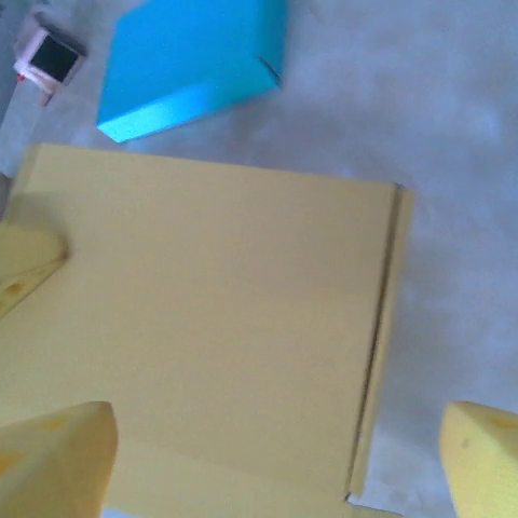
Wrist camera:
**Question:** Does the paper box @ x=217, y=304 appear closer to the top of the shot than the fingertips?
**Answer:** Yes.

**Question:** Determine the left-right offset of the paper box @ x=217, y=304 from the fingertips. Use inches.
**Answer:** 1.0in left to line up with the paper box @ x=217, y=304.

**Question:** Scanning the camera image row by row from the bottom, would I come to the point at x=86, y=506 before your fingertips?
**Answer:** Yes.

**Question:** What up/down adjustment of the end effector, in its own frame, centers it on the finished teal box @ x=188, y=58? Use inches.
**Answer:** The gripper's vertical error to the finished teal box @ x=188, y=58, expressed in its own frame, is 2.9in up.

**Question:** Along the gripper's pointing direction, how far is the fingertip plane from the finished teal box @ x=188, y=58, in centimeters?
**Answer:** 32.3cm.

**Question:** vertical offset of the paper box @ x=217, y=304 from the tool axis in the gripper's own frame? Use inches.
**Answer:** The up/down move of the end effector in its own frame that lines it up with the paper box @ x=217, y=304 is 0.9in down.

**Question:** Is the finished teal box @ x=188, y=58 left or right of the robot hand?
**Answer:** Looks like left.

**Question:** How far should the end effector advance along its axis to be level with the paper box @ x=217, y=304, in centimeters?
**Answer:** 8.8cm along the approach axis.

